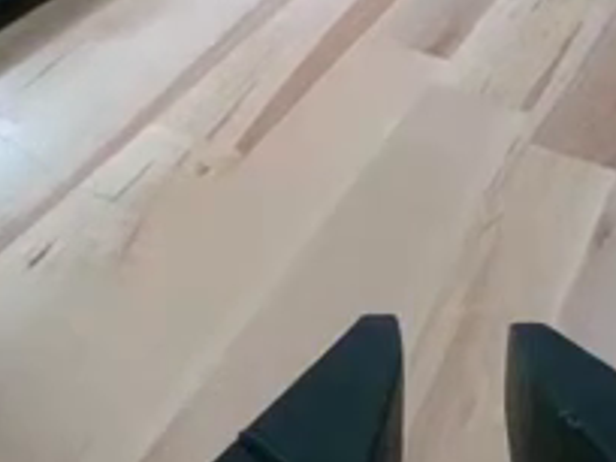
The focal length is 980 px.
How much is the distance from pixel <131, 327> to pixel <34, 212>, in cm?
Straight line: 6.9 cm.
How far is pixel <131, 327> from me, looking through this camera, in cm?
Around 31.6 cm.
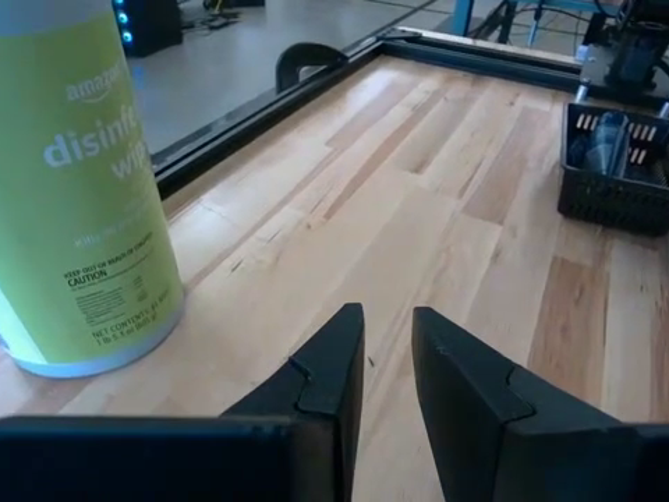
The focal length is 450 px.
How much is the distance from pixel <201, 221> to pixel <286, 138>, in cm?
Straight line: 16.7 cm.
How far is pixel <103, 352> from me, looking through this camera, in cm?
Around 25.4 cm.
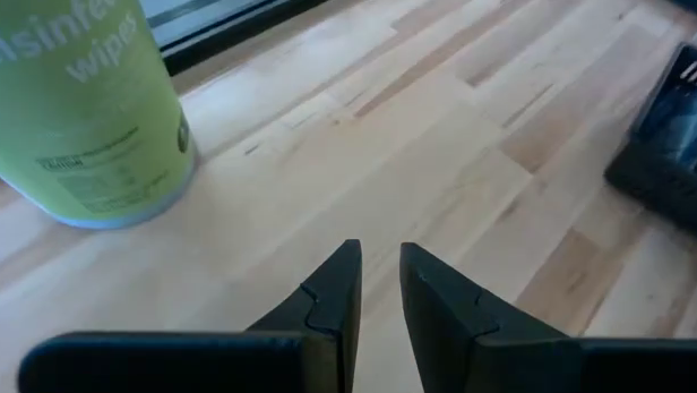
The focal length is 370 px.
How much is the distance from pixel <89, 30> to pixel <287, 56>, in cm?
Straight line: 21.6 cm.
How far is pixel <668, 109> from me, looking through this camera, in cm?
Around 30.4 cm.
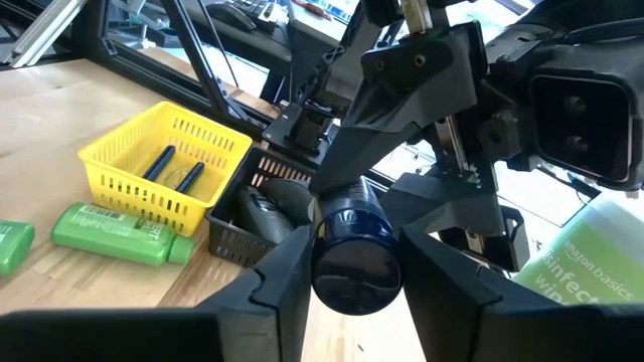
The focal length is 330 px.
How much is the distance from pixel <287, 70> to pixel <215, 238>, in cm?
Straight line: 67.7 cm.
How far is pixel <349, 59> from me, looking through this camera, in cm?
Around 45.3 cm.
